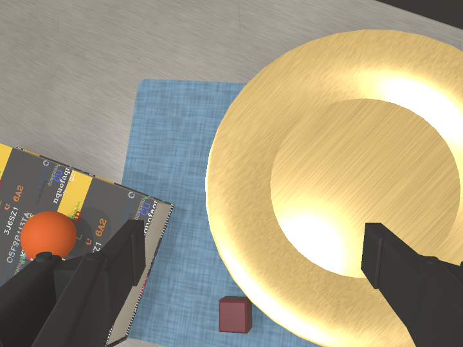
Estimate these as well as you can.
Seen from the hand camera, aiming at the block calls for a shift down.
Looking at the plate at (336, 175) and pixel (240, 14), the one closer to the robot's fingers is the plate.
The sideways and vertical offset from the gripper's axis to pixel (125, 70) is 4.4 inches left and 2.9 inches up.
